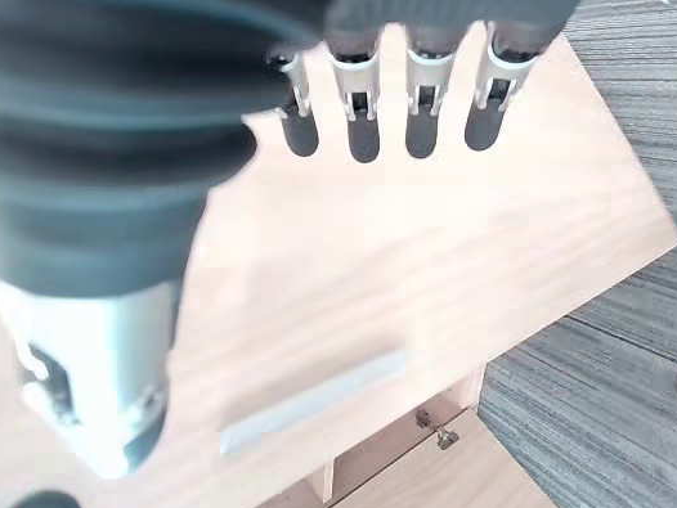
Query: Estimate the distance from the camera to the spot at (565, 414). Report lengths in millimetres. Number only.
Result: 836
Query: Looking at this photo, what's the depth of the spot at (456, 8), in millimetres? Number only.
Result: 82
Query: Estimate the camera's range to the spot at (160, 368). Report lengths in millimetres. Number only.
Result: 91
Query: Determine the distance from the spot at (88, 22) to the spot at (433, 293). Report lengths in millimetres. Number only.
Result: 336
